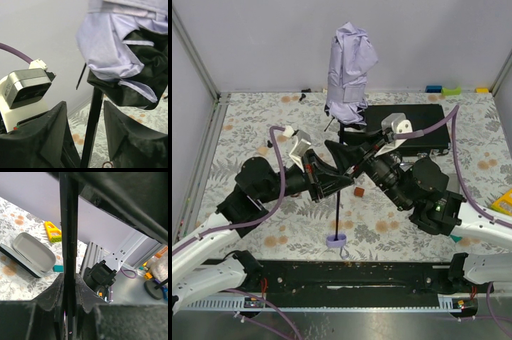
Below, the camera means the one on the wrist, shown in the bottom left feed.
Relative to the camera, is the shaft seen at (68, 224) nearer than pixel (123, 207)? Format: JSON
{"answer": false}

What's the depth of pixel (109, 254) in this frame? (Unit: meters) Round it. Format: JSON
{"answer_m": 0.51}

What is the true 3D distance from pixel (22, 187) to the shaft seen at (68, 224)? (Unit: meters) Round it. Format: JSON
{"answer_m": 0.77}

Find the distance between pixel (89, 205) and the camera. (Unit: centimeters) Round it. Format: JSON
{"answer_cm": 73}

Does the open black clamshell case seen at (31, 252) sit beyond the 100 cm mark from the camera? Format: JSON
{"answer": false}

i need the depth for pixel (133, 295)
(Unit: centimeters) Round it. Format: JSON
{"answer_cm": 72}

